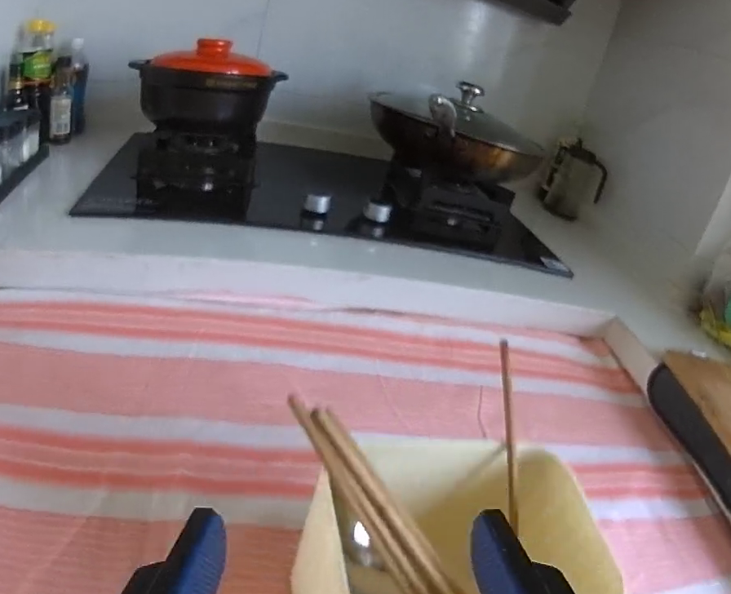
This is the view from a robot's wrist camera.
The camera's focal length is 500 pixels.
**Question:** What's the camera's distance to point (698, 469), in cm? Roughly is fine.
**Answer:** 50

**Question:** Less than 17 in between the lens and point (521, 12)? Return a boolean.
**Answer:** false

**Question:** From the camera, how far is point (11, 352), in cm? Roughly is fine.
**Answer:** 41

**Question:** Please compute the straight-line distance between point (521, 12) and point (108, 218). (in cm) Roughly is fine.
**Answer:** 96

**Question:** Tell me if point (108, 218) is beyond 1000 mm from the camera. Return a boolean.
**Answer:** false

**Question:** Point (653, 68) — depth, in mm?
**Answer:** 902

